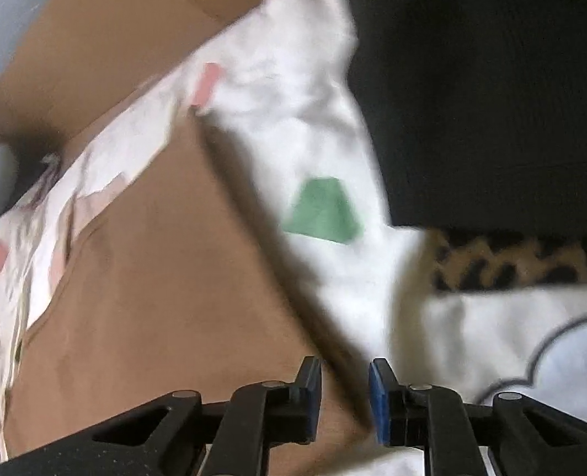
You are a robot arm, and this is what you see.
dist pixel (x=169, y=161) to pixel (x=227, y=367), in cm? No need to be exact. Tell me briefly.
Around 21 cm.
How far does pixel (x=237, y=299) sit from pixel (x=336, y=223), in cm? No need to be exact. Tell me briefly.
About 8 cm apart.
How far into the scene is pixel (x=154, y=359), counting from the camera, in cm? No need to be exact. Tell me briefly.
Close to 28 cm.
Pixel (x=82, y=419) is further than pixel (x=336, y=223) by how much, in cm? No need to be exact. Tell me briefly.
Roughly 10 cm farther from the camera.
